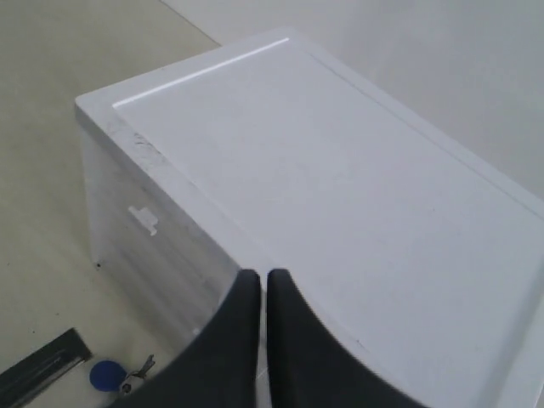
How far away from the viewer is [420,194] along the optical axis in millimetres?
330

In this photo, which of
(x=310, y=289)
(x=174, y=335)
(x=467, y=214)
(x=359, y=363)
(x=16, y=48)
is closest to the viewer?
(x=359, y=363)

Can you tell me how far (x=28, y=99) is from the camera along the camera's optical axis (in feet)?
2.032

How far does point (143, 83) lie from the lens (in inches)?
13.22

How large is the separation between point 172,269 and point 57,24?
62.6cm

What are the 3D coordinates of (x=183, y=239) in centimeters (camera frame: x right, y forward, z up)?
(-6.1, 29.3, -3.7)

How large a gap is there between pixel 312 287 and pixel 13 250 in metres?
0.374

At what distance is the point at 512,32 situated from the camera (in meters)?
0.500

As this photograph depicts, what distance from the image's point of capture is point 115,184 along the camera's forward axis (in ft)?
1.079

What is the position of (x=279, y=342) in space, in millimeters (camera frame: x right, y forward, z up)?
(2, 85, -31)

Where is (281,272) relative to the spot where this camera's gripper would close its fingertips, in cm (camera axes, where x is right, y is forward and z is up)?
(0.3, -0.9, 0.9)

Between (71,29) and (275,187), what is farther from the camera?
(71,29)

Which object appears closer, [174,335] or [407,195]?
[407,195]

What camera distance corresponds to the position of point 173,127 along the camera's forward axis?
1.038 feet

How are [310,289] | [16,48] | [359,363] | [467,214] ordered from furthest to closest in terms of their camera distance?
[16,48]
[467,214]
[310,289]
[359,363]

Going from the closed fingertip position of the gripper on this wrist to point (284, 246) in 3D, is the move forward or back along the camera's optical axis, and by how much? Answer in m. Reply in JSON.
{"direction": "forward", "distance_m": 0.152}

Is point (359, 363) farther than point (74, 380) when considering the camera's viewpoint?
No

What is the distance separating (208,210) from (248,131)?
0.086 metres

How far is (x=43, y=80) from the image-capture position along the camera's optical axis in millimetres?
654

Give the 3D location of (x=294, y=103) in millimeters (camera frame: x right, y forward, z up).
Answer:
(21, 371, 74)

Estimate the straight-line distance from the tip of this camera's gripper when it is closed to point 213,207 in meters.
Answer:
0.162

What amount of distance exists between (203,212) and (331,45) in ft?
1.576

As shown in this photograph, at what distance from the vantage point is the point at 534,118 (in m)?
0.526

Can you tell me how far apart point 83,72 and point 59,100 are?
0.080 meters

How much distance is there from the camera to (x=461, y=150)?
37.5 centimetres

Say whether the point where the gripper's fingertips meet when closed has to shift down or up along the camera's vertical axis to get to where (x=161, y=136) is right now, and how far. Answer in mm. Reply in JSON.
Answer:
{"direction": "up", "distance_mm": 69}

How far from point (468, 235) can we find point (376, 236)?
0.075m
